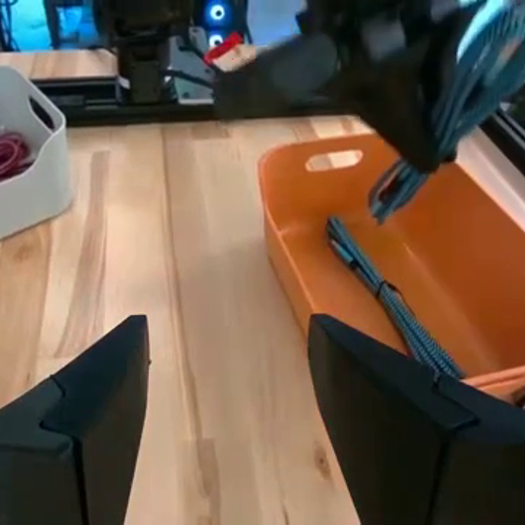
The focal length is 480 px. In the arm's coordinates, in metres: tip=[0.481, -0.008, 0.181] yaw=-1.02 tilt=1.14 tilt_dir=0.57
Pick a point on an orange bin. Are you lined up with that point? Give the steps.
Orange bin: at (493, 298)
Where the gripper would land if it went straight down: below the picture
Error right in the picture ~ 0.186 m
Error up in the picture ~ 0.142 m
Picture right, in the arm's axes = (cos(yaw), sin(yaw)) = (cos(-1.02), sin(-1.02)) = (0.523, -0.852)
Picture up, in the arm's axes = (-sin(yaw), cos(yaw)) = (0.852, 0.523)
Move = error right * picture right + error up * picture up = 0.186 * (0.523, -0.852) + 0.142 * (0.852, 0.523) = (0.218, -0.084) m
New position = tip + move = (0.481, -0.008) + (0.218, -0.084) = (0.699, -0.092) m
Distance to move = sqrt(0.218**2 + (-0.084)**2) = 0.234 m
Lined up (within 0.02 m)? 0.234 >= 0.02, so no
